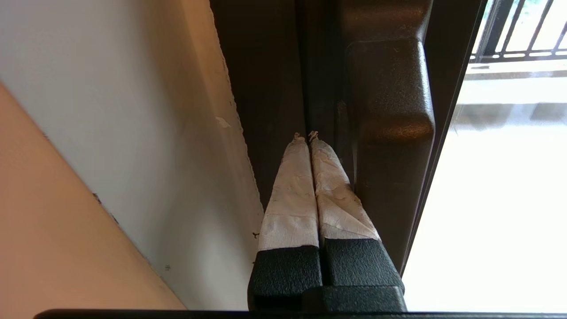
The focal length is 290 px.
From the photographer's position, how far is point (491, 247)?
109.8 cm

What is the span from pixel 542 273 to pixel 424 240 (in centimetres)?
38.2

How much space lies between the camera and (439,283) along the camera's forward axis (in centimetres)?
103.9

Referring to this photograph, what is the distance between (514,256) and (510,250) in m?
0.03

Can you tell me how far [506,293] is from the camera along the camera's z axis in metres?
0.98

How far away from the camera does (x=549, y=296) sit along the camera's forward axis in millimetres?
952

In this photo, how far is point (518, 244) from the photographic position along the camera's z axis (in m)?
1.09

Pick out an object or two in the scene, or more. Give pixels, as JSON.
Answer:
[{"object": "handle", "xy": [389, 111]}]

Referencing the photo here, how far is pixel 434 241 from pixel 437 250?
41 mm

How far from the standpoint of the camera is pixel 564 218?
1.13 meters

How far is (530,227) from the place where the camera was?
1134 mm

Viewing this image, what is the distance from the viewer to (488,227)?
1.16 metres

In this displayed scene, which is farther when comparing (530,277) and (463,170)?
(463,170)

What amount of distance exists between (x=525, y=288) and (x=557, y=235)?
11.34 inches

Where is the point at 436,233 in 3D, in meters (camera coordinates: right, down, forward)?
(0.631, 0.285, 1.176)

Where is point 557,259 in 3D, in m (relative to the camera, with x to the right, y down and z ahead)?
(0.992, 0.343, 1.032)
